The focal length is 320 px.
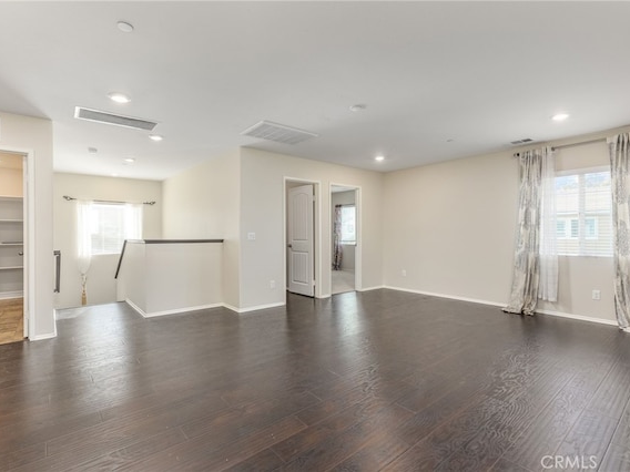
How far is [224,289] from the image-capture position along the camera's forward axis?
535cm

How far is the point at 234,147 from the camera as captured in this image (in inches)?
194

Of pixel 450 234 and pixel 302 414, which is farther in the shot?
pixel 450 234

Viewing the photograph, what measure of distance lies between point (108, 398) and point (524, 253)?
5458 mm

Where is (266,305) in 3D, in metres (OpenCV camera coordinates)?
(-0.80, 1.14, 5.19)

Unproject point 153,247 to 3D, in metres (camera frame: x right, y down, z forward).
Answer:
(-2.44, 0.18, 4.74)

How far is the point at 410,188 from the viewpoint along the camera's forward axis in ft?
21.7

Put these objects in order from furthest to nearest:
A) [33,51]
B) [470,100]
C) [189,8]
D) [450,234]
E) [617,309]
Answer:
[450,234]
[617,309]
[470,100]
[33,51]
[189,8]

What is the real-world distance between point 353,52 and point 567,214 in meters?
4.22

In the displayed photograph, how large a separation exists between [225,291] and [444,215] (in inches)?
167

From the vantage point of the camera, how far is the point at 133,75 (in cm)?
262

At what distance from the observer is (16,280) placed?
19.2 feet

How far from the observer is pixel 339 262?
402 inches

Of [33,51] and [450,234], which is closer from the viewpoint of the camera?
[33,51]

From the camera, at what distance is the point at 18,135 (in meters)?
3.42

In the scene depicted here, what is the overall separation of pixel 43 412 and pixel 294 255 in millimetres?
4645

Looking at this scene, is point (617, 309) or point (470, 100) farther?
point (617, 309)

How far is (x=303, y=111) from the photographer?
137 inches

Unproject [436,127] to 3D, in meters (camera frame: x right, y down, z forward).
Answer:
(1.54, -1.38, 4.07)

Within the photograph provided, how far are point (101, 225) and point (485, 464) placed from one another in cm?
813

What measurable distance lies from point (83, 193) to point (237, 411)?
6945mm

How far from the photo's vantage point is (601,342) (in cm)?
358

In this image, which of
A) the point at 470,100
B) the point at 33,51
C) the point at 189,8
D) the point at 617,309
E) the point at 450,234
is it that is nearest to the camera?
the point at 189,8
